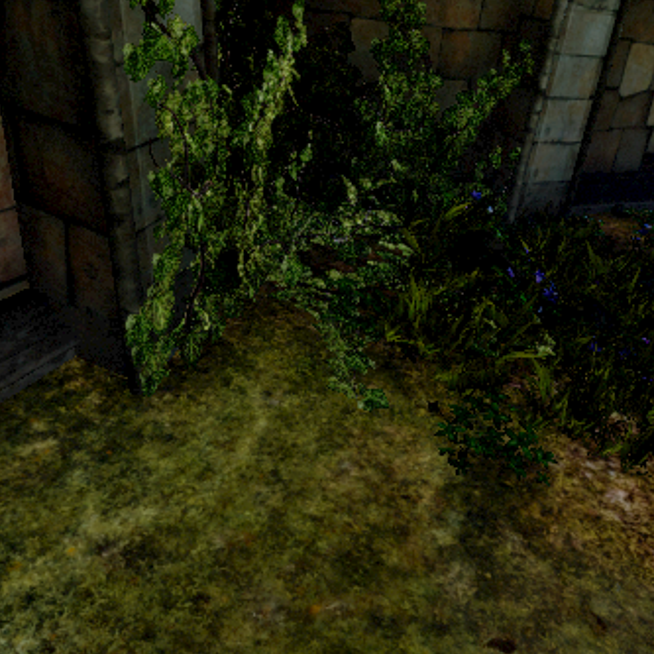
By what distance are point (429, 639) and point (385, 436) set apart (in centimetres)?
100

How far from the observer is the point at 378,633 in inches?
96.5

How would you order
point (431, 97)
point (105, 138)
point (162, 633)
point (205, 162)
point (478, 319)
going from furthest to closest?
point (431, 97) > point (478, 319) > point (205, 162) > point (105, 138) > point (162, 633)

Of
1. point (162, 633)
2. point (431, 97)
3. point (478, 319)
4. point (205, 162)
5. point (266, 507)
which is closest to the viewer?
point (162, 633)

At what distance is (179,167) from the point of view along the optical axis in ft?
9.52

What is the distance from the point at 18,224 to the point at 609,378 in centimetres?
335

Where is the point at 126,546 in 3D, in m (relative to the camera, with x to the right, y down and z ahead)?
(-0.81, 0.87, 2.72)

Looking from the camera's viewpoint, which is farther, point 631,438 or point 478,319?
point 478,319

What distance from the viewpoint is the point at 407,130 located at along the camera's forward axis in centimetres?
483

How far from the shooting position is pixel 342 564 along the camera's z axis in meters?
2.66

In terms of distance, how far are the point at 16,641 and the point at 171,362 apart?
152cm

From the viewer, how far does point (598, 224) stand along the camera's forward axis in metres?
5.65

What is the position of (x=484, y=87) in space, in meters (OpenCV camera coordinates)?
(1.30, -1.99, 4.94)

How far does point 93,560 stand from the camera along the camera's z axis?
267 cm

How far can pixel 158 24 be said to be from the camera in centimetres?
277

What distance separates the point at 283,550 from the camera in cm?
271

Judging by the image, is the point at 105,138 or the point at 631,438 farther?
the point at 631,438

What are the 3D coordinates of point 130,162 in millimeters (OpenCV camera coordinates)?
(-907, -777, 2873)

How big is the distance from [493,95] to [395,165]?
3.74 ft

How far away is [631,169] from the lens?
6.60 m

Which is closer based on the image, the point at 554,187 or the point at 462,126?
the point at 462,126

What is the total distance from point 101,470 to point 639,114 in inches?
240

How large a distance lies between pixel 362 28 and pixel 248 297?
7.67ft
